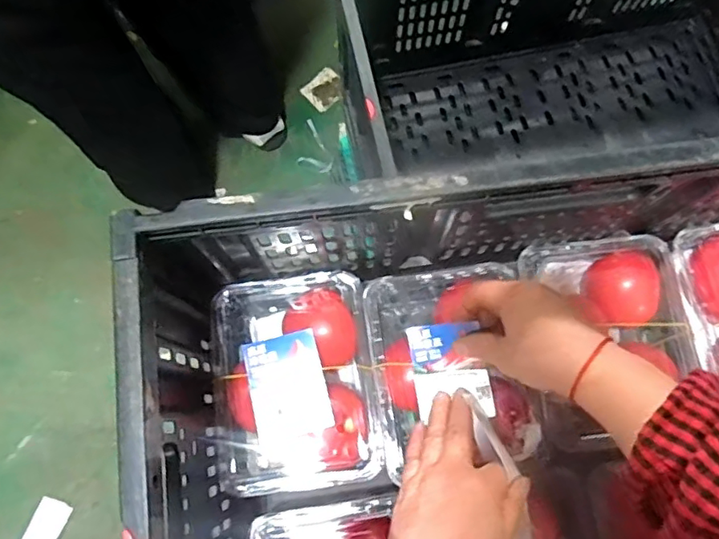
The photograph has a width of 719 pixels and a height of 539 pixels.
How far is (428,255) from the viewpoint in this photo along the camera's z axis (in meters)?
0.526

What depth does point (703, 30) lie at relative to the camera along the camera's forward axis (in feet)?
2.980

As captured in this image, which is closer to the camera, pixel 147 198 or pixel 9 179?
pixel 147 198

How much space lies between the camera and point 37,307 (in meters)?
1.139

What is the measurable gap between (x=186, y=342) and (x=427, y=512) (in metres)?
0.224

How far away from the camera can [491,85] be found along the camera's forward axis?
0.906m

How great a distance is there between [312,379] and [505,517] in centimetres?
17.6

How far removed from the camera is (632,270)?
0.516m

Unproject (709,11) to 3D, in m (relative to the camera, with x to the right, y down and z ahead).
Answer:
(0.538, -0.396, 0.890)

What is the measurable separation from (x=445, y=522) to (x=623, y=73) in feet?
2.620

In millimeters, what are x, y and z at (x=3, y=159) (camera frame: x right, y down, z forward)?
(-756, -234, 1231)

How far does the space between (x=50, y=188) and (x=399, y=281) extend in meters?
1.001

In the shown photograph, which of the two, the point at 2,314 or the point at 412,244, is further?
the point at 2,314

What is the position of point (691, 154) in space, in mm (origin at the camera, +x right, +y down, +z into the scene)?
(208, -72, 362)

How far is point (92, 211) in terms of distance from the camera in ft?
3.899

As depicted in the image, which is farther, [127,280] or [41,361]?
[41,361]

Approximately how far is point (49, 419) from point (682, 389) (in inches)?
43.59

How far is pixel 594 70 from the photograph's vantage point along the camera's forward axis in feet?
2.955

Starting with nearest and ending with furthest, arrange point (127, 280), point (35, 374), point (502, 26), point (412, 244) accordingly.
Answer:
1. point (127, 280)
2. point (412, 244)
3. point (502, 26)
4. point (35, 374)

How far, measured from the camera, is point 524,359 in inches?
15.95

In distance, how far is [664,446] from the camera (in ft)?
1.039

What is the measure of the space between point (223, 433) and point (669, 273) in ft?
1.355

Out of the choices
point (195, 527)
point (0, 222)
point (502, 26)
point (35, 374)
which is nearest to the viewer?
point (195, 527)
